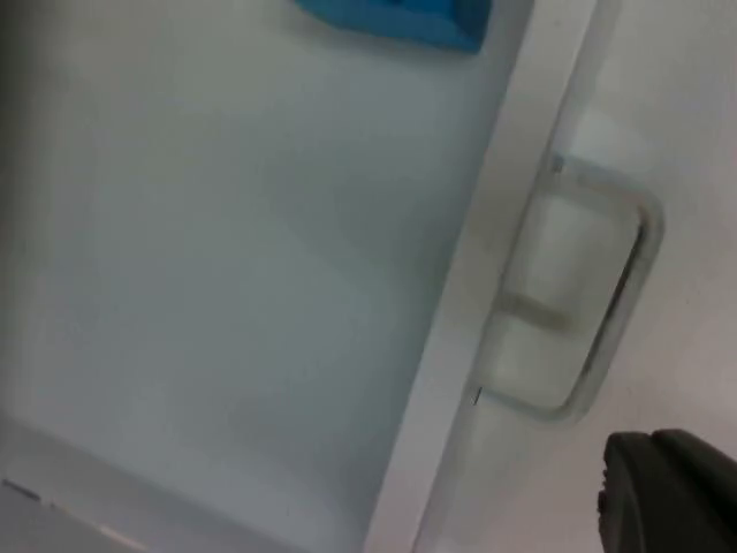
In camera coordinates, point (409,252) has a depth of 23.5 cm.
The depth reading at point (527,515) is 22.7 cm.
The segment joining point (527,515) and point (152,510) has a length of 15.2 cm.
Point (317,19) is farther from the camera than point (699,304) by 4.0 cm.
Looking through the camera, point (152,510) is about 28.8 cm away.
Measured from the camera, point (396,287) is 23.8 cm away.
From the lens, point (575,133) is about 20.9 cm away.
